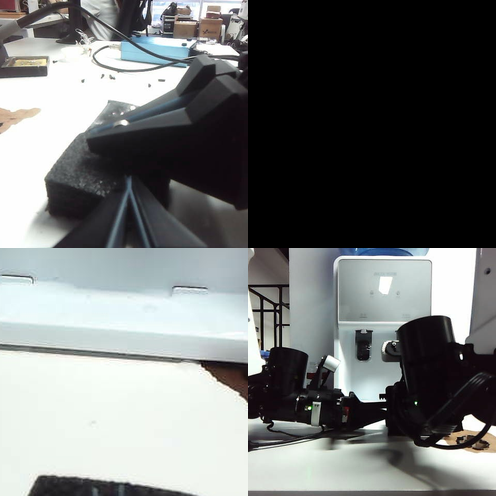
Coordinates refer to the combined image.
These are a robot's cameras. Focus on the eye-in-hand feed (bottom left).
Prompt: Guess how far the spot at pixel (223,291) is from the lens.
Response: 27.9 cm.

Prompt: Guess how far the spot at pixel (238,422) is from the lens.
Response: 21.9 cm.

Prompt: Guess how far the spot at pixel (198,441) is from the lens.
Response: 20.8 cm.

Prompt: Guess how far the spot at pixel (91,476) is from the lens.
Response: 19.2 cm.

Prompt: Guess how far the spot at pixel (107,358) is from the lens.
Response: 25.8 cm.

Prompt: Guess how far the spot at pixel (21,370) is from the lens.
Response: 25.3 cm.

